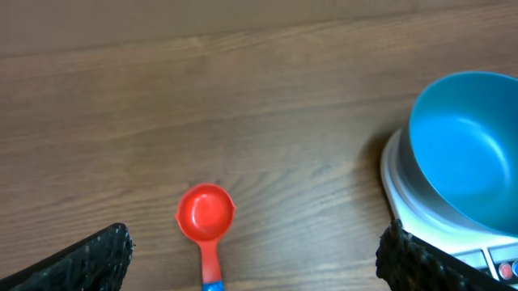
the red scoop @ (205, 214) lateral side relative to the gripper - Left
fingers to the red scoop @ (205, 214) forward along the gripper's pointing direction - 173 mm
